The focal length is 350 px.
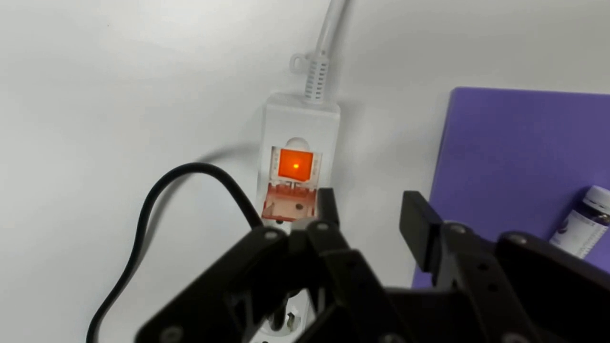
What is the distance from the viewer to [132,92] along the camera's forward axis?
25.4 centimetres

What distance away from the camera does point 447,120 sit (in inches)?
10.14

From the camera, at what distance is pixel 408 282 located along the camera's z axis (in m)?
0.31

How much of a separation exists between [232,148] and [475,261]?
20.4cm

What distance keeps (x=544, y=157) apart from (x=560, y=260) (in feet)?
0.63

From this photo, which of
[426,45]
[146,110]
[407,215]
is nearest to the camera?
[407,215]

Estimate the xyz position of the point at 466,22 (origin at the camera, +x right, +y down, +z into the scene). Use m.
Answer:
(0.106, -0.100, 0.232)

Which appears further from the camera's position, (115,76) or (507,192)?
(507,192)

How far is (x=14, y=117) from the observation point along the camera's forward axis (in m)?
0.26

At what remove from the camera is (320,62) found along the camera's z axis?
0.740 feet

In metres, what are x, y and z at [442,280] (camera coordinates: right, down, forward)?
(0.047, 0.037, 0.121)

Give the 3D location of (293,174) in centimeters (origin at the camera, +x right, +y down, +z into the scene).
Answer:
(-0.9, 0.1, 24.2)

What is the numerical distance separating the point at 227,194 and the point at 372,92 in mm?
139

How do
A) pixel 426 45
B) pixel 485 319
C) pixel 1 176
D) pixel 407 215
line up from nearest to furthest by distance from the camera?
pixel 485 319, pixel 407 215, pixel 426 45, pixel 1 176

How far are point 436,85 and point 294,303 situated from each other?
20.2 centimetres

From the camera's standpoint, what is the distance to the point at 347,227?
0.29m

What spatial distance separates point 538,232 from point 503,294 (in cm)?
24.8

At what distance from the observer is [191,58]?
0.24m

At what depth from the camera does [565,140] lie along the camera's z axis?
26.0 centimetres

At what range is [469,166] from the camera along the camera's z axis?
0.887 ft

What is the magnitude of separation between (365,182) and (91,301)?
0.28 metres

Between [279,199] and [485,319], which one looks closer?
[485,319]

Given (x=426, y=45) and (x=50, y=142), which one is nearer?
(x=426, y=45)
